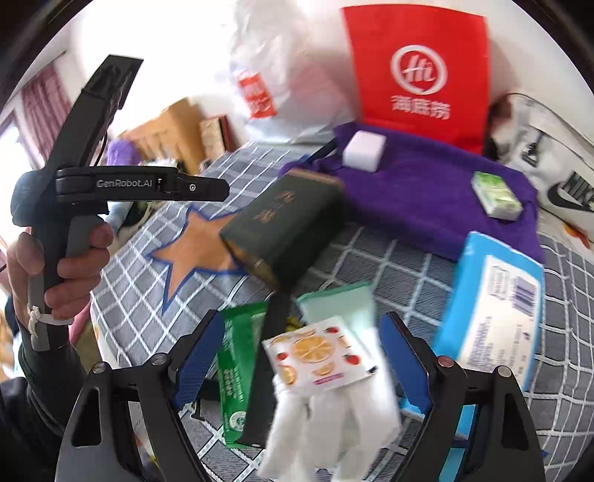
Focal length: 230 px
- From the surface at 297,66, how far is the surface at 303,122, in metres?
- 0.111 metres.
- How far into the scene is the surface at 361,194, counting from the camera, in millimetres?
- 294 millimetres.
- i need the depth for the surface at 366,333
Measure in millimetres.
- 156 millimetres.
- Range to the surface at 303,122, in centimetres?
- 36.9 centimetres.
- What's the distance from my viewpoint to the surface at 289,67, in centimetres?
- 27.6 centimetres.
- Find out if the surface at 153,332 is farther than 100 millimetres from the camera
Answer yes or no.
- Yes.
